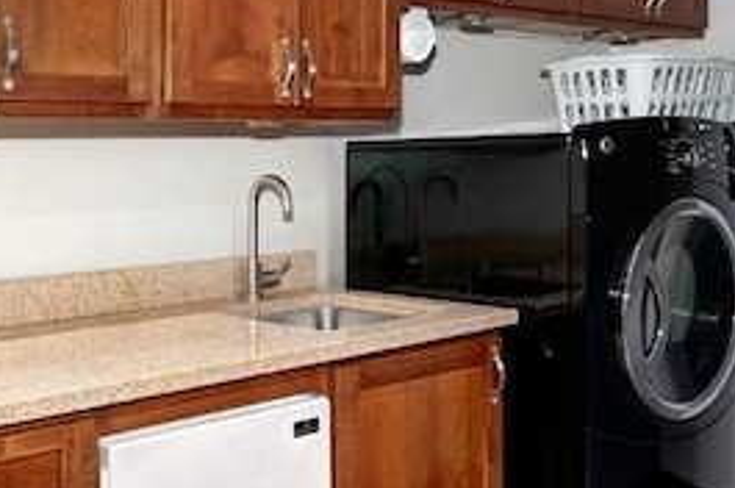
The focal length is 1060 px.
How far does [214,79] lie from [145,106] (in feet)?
0.62

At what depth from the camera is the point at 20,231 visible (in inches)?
92.5

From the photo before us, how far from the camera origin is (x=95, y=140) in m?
2.51

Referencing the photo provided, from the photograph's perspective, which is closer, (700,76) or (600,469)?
(600,469)

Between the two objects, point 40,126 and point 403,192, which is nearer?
point 40,126

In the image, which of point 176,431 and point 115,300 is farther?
point 115,300

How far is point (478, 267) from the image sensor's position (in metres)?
2.72

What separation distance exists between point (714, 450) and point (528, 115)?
1329mm

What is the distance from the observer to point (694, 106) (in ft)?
11.3

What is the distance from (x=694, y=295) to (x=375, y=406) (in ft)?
3.37

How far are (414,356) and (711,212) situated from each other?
94 centimetres

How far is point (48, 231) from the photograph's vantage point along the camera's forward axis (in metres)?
2.41

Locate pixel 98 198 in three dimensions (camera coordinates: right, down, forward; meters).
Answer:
(-0.65, -0.11, 2.52)

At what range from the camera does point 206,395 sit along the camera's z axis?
1917 mm

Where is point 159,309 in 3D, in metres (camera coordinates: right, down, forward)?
(-0.52, 0.16, 2.60)

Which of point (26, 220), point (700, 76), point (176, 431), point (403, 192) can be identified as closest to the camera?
point (176, 431)

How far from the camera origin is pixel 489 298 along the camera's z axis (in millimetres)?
2711

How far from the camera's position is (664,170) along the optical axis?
267 centimetres

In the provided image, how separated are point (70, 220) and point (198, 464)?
2.76 feet

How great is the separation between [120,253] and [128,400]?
0.86 metres

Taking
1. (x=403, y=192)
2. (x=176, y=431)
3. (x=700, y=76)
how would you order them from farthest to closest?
(x=700, y=76)
(x=403, y=192)
(x=176, y=431)

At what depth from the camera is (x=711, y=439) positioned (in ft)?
9.47

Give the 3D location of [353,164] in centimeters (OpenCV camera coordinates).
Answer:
(-5, -22, 305)
